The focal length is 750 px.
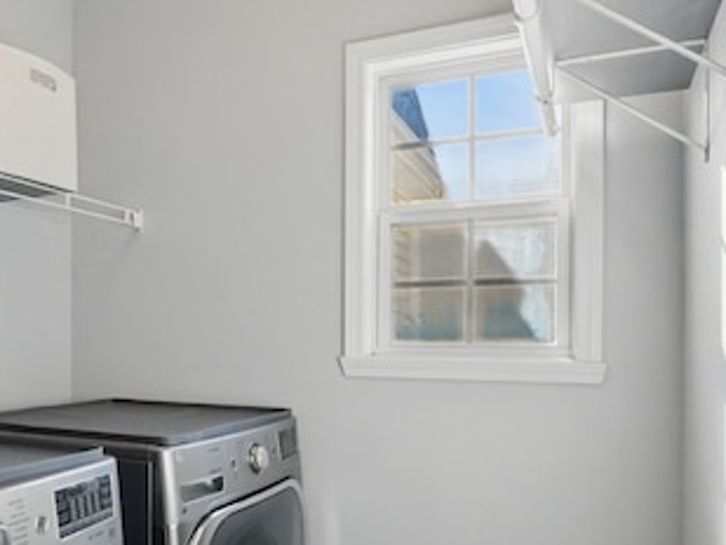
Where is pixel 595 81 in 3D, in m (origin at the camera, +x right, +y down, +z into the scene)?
(0.53, -0.44, 1.95)

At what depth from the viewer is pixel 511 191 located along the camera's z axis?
7.53 feet

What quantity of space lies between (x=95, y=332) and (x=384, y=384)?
1054 mm

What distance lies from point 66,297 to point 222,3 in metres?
1.12

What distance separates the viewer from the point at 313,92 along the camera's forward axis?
7.80ft

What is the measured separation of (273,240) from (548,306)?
2.72ft

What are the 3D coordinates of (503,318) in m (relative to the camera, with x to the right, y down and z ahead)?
(0.39, 0.14, 2.27)

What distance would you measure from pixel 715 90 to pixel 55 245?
196cm

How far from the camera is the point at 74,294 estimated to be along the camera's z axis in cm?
257

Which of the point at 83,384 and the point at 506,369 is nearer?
the point at 506,369

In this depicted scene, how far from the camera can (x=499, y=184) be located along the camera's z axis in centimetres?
231

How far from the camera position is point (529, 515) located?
210cm

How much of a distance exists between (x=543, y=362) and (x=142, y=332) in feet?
4.21

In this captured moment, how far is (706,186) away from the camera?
67.8 inches

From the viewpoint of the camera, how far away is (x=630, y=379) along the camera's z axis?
2.06m

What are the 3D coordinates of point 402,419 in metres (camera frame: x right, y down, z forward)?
(0.11, 0.43, 2.21)

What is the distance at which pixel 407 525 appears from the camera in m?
2.19

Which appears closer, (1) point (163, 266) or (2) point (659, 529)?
(2) point (659, 529)

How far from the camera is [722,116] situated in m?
1.53

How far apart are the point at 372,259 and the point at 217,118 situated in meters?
0.69
